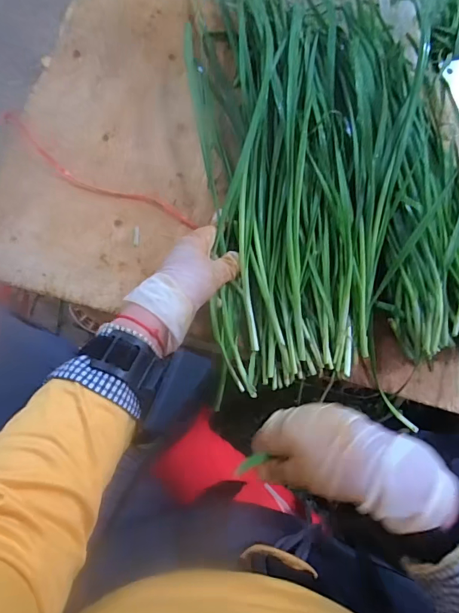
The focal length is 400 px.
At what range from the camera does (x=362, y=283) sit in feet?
1.39

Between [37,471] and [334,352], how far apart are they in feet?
0.96

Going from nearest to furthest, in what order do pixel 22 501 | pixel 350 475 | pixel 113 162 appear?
pixel 22 501
pixel 350 475
pixel 113 162

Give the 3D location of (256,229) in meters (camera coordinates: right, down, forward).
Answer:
(0.029, -0.081, 0.431)

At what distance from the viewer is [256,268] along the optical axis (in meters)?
0.43

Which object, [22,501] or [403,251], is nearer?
[22,501]

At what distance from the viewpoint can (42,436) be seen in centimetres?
26.1

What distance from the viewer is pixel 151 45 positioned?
1.666 ft

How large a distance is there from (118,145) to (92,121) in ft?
0.13

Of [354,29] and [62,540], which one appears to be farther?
[354,29]

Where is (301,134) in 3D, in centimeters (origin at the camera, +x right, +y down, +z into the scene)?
(7.7, -18.0, 43.3)

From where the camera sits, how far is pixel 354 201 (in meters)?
0.44

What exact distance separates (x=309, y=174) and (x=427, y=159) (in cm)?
13.6

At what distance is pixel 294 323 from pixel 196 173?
207mm

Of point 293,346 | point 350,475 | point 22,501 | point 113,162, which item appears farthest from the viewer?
point 113,162

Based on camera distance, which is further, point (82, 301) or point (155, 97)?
point (155, 97)

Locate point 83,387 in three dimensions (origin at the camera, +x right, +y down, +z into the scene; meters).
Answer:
(-0.104, 0.059, 0.287)

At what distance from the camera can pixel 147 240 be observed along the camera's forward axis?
45.6 centimetres

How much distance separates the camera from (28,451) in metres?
0.25

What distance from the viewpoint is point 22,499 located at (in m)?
0.24

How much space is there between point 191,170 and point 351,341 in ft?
0.87

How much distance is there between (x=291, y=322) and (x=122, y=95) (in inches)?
12.99

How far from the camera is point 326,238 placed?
0.43 metres
